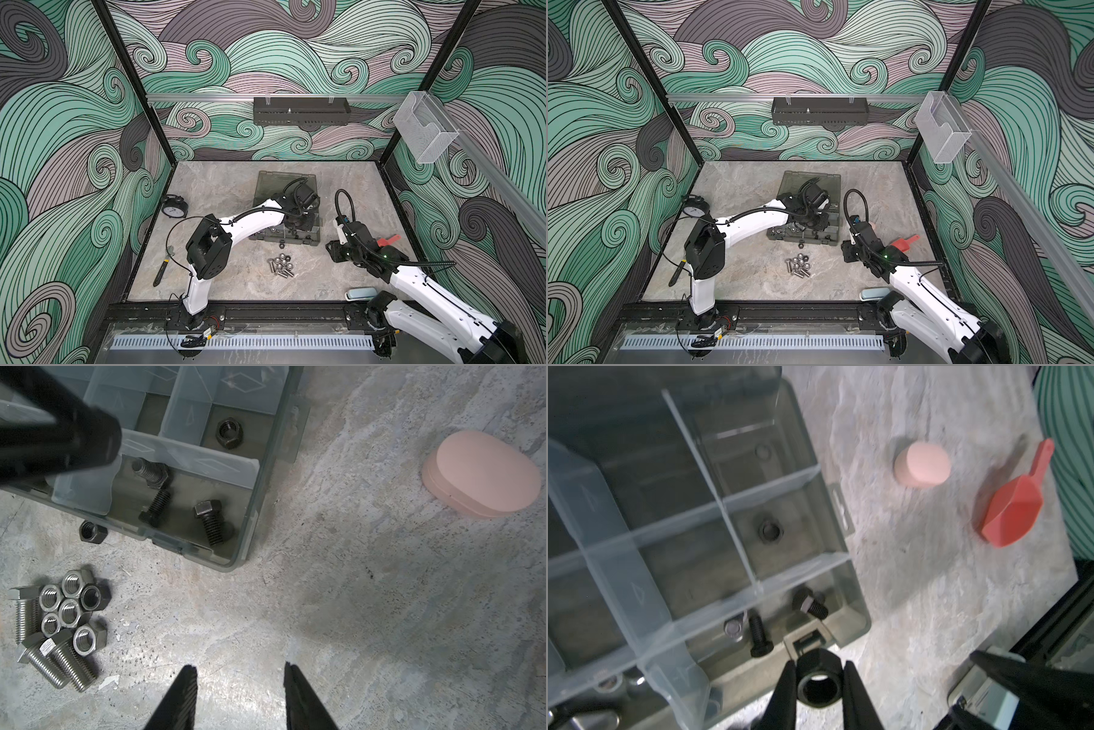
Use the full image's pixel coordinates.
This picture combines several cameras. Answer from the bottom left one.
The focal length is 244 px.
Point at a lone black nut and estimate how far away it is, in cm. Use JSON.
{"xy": [92, 531], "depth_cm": 23.0}
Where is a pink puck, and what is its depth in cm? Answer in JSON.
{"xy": [482, 473], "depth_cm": 15.1}
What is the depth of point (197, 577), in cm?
20.8
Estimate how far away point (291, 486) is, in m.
0.202
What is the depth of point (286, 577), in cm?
19.2
